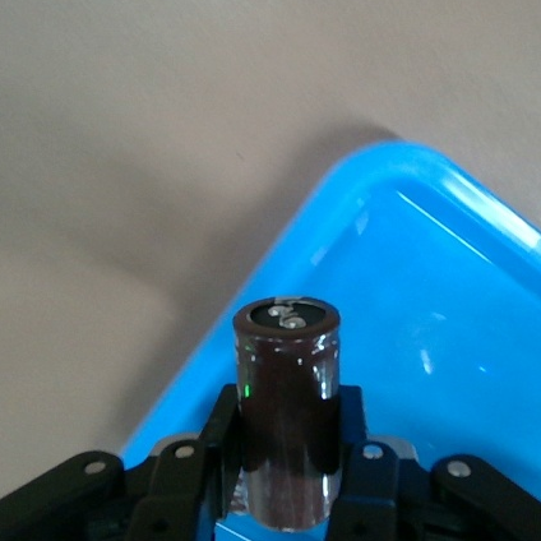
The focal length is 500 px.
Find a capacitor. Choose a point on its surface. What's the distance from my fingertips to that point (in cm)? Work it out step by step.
Where the fingertips would meet: at (290, 431), depth ≈ 16.4 cm
Capacitor: at (286, 405), depth ≈ 13.4 cm
Ahead = object depth − fingertip depth = 13.4 − 16.4 = -3.0 cm
Right of the fingertips ≈ 0.1 cm
Down from the fingertips ≈ -1.9 cm
Total distance = √(ahead² + right² + down²) = √((-3.0)² + 0.1² + (-1.9)²) = 3.6 cm
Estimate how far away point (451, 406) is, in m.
0.266
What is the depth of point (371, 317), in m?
0.249
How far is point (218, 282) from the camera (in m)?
0.246
